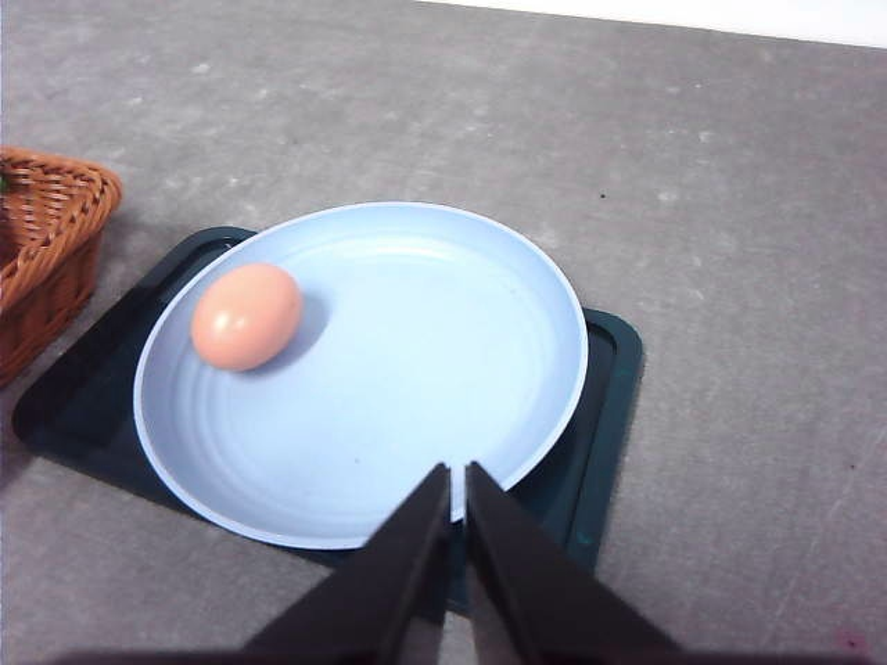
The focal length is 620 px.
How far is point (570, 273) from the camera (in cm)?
35.4
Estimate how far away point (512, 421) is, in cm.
27.1
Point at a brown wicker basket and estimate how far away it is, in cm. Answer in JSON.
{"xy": [42, 269], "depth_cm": 28.0}
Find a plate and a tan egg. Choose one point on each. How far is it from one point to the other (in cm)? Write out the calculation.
Plate: pixel (438, 347), depth ≈ 30.5 cm
Tan egg: pixel (247, 315), depth ≈ 28.0 cm
Offset across the image ≈ 8.6 cm
Depth offset = 30.5 − 28.0 = 2.5 cm
Straight-line distance = √(offset across the image² + depth offset²) = √(8.6² + 2.5²) = 9.0 cm
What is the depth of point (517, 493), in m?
0.255
